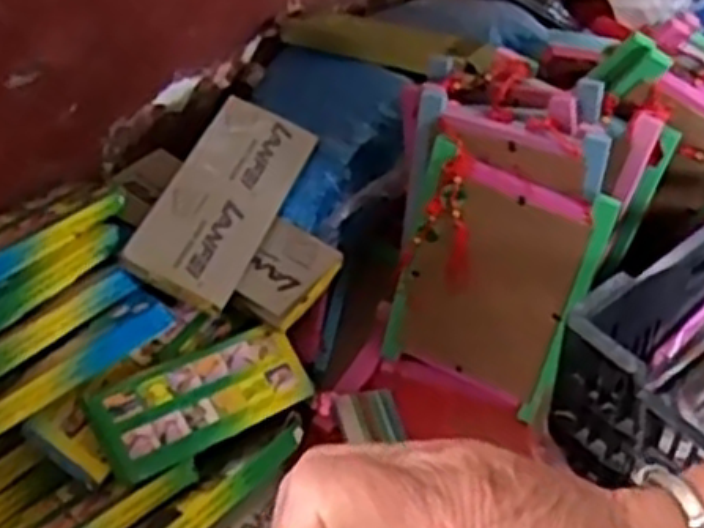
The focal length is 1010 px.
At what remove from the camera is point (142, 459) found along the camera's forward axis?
28.73 inches

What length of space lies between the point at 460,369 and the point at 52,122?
1.338 feet

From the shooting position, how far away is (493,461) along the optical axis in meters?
0.26

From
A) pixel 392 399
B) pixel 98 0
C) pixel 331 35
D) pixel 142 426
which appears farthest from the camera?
pixel 331 35

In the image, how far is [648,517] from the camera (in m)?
0.27

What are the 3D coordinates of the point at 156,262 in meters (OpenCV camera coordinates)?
(-0.153, -0.001, 0.792)

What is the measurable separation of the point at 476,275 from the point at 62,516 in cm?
37.1

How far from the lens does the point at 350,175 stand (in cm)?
92.1

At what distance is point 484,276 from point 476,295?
0.071 feet

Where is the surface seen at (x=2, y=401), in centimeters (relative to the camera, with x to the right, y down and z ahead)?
(-24.9, 9.7, 72.6)

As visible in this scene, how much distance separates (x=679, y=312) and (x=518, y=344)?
14.5 cm

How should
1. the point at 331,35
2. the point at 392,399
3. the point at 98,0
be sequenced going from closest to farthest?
the point at 98,0 → the point at 392,399 → the point at 331,35

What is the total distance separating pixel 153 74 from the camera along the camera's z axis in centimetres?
92.2

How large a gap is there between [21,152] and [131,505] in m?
0.29

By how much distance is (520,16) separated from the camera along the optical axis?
106.1 cm

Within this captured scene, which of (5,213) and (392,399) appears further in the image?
(392,399)

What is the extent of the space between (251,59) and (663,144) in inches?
16.84

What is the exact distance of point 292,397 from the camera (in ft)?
2.72

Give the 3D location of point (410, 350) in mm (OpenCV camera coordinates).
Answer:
(53, 79, 914)

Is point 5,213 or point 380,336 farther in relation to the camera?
point 380,336

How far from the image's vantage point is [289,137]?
90.5 centimetres

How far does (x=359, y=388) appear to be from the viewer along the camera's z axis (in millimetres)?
928

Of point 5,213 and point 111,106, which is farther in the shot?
point 111,106
